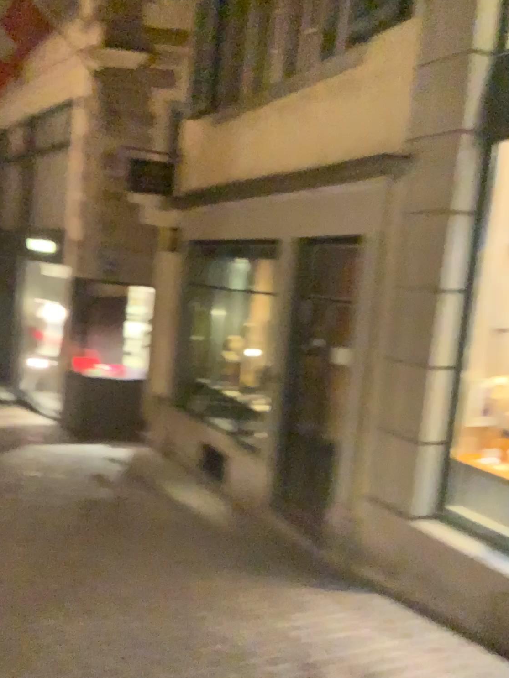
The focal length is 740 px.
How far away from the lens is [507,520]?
433 cm

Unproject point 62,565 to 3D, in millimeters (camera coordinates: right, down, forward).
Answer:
(-1260, 1484, 4786)

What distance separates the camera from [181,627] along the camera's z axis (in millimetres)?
3948

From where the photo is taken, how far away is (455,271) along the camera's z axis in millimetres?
4481

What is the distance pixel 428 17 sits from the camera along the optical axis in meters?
4.67

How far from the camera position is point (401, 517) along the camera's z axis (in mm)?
4698

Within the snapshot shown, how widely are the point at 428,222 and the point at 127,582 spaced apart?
2922mm

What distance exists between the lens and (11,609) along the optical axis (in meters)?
4.07

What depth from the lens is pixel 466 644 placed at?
13.0 ft

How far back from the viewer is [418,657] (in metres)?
3.75

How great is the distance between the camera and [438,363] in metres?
4.58

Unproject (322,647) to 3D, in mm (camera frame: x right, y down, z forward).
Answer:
(352, 1597, 3799)

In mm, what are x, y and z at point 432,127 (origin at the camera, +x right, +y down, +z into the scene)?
(1101, -1314, 4638)

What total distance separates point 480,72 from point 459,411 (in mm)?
2027
